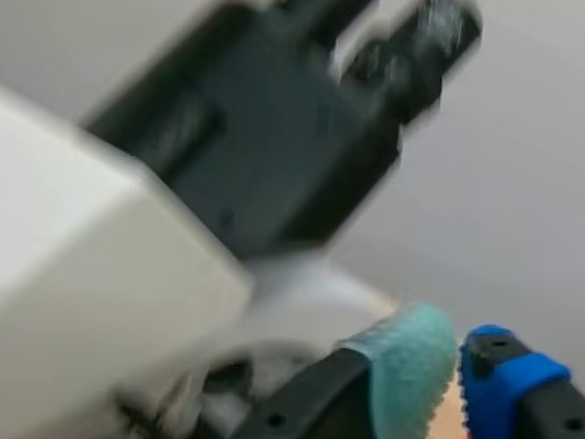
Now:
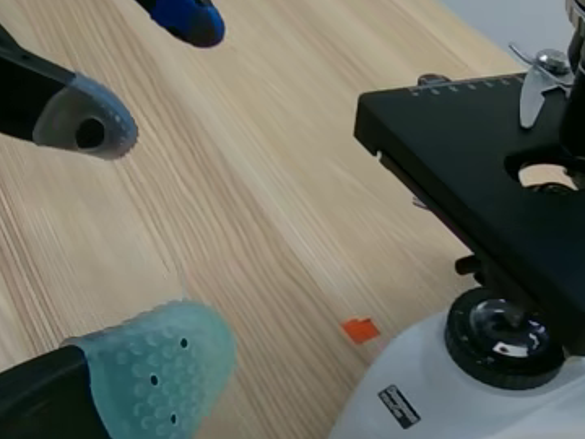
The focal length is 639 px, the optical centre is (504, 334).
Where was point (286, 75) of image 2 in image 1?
out of view
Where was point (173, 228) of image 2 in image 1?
out of view
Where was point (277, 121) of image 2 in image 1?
out of view
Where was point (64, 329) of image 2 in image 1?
out of view
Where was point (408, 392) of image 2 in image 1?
out of view
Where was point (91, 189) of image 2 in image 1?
out of view
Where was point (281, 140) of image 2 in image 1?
out of view
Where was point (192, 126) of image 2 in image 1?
out of view
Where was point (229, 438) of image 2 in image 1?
out of view
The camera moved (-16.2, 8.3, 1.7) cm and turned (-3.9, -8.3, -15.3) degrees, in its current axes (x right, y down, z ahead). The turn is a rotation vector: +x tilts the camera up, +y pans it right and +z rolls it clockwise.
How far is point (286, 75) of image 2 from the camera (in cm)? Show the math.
In image 1: out of view, so can't triangulate
Depth ≈ 61.1 cm
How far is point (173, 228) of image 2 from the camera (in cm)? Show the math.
In image 1: out of view, so can't triangulate
Depth ≈ 42.8 cm
